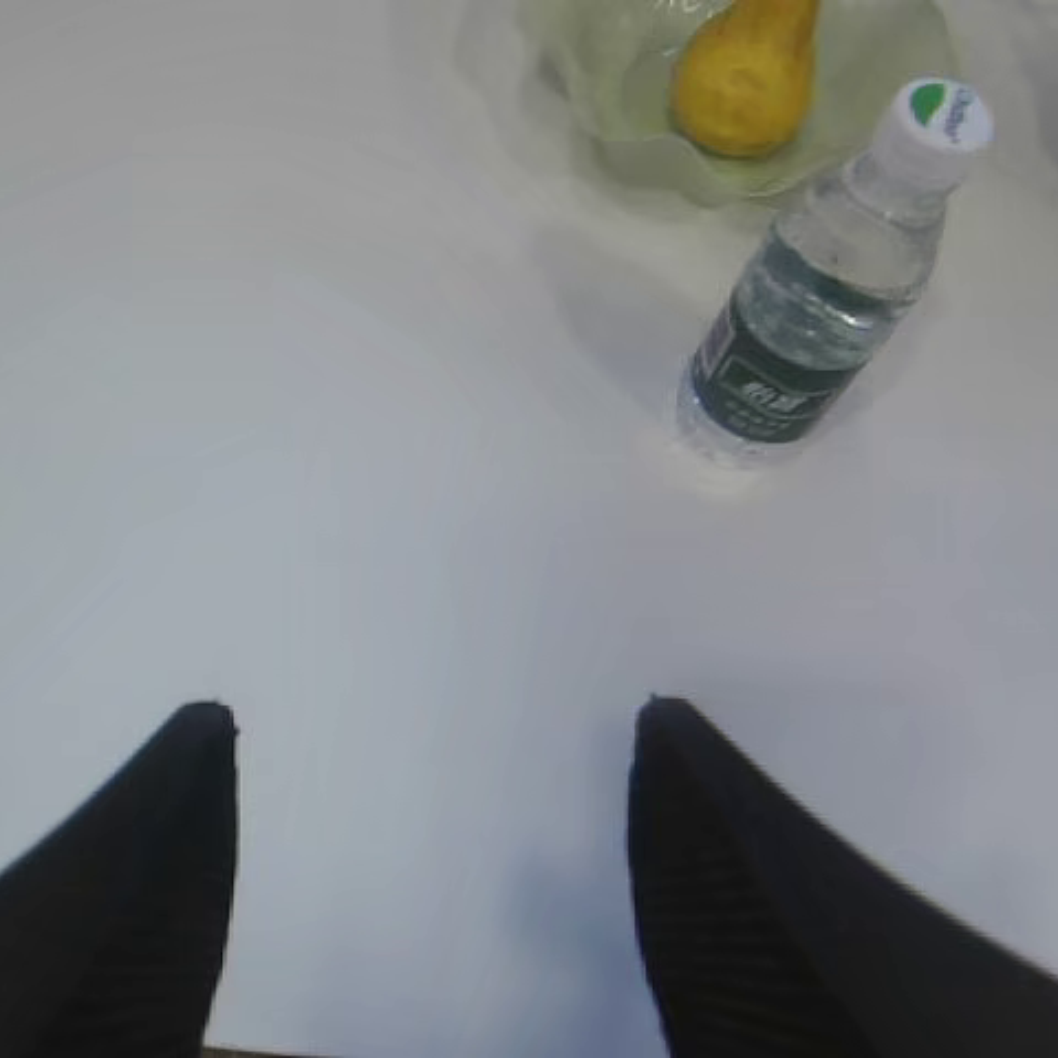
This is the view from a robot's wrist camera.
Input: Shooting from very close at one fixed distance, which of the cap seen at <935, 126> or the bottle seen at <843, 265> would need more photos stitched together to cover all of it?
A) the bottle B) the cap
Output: A
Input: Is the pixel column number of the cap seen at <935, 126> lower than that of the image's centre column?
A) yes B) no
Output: B
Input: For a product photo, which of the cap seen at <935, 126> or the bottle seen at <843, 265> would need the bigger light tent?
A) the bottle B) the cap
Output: A
